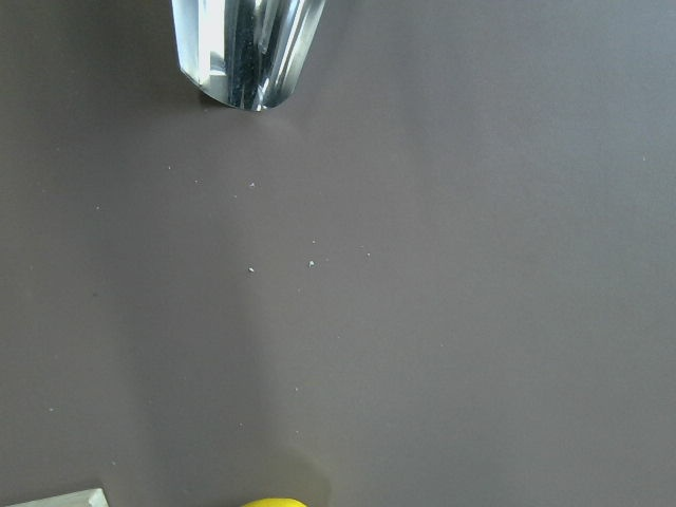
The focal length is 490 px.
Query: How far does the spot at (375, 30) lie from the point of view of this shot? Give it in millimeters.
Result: Its depth is about 299 millimeters.
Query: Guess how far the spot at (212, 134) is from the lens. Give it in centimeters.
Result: I'd say 31.0 centimeters.
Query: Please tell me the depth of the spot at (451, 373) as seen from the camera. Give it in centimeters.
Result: Roughly 33.2 centimeters from the viewpoint.
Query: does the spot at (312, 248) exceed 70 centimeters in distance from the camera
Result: no
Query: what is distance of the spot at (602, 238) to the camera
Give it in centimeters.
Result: Around 31.7 centimeters.
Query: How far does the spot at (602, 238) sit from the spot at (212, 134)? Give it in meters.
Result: Roughly 0.260 meters in a straight line.
